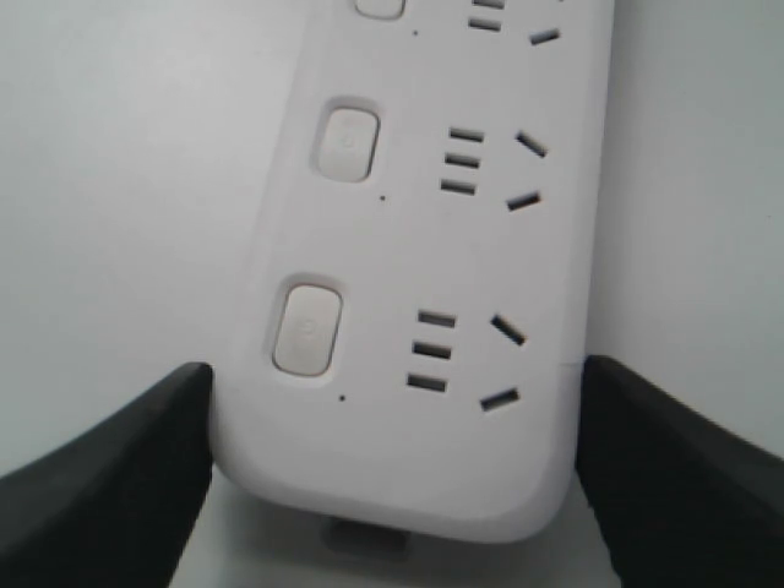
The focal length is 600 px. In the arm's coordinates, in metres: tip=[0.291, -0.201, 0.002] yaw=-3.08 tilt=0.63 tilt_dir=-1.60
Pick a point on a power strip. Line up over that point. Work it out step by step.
Power strip: at (398, 379)
Going straight down, the gripper lands at: (398, 427)
Error right in the picture ~ 0.000 m
Error up in the picture ~ 0.009 m
Picture right, in the arm's axes = (cos(yaw), sin(yaw)) = (cos(-3.08), sin(-3.08)) = (-0.998, -0.062)
Picture up, in the arm's axes = (-sin(yaw), cos(yaw)) = (0.062, -0.998)
Move = error right * picture right + error up * picture up = 0.000 * (-0.998, -0.062) + 0.009 * (0.062, -0.998) = (0.001, -0.009) m
New position = tip + move = (0.291, -0.201) + (0.001, -0.009) = (0.292, -0.210) m
Length of the move = sqrt(0.001**2 + (-0.009)**2) = 0.009 m
Lined up before moving (within 0.02 m)? 0.009 < 0.02, so yes
